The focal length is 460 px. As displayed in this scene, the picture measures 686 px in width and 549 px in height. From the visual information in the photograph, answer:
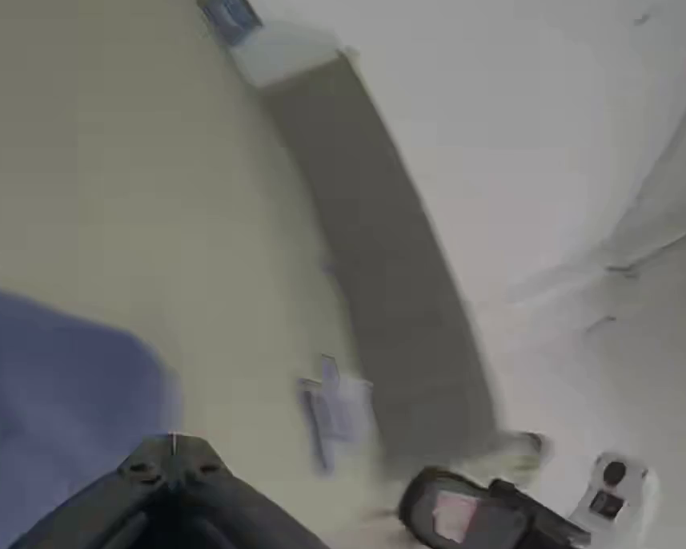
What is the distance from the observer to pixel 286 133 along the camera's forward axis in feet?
4.17

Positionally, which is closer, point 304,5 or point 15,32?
point 15,32

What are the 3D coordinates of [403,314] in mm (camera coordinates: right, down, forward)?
(140, 89, 1041)

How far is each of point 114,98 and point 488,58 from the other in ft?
5.02

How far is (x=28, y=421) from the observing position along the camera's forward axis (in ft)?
0.59

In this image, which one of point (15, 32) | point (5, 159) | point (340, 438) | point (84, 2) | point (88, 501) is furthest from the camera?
point (340, 438)

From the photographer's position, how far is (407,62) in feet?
4.86

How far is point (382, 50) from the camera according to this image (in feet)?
4.62

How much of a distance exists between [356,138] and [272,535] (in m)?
1.23

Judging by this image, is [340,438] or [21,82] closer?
[21,82]

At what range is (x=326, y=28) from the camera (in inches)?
50.06

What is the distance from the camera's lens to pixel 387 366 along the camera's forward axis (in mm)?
1009

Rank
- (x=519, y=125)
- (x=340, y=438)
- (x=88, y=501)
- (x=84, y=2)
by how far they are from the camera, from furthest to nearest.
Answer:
(x=519, y=125)
(x=340, y=438)
(x=84, y=2)
(x=88, y=501)

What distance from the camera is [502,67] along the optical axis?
1.62 meters

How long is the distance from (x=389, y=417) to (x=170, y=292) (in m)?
0.69

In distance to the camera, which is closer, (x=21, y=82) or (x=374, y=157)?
(x=21, y=82)

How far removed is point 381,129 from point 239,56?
1.581 ft

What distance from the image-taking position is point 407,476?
929 mm

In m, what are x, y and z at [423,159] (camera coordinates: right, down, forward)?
(0.352, -0.468, 1.886)

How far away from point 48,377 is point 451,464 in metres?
0.89

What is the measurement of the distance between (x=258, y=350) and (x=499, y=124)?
165.9cm

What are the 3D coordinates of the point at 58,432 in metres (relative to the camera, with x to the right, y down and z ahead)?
(-0.143, 0.088, 0.197)

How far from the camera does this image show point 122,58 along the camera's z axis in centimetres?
47.2
